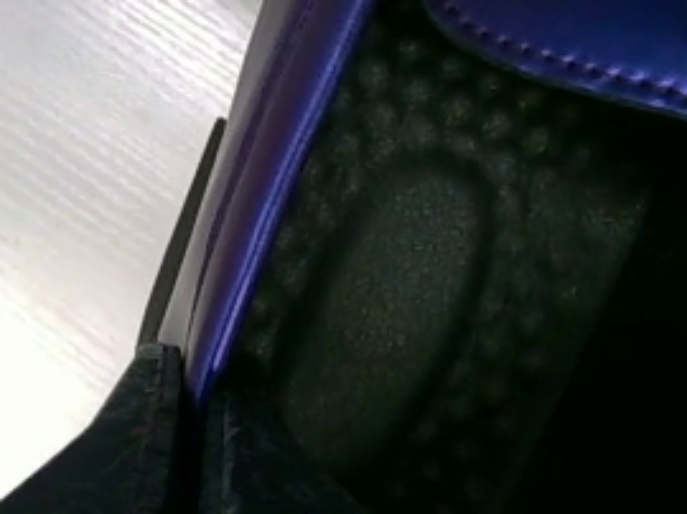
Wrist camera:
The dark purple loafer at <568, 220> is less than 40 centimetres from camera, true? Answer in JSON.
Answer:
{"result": true}
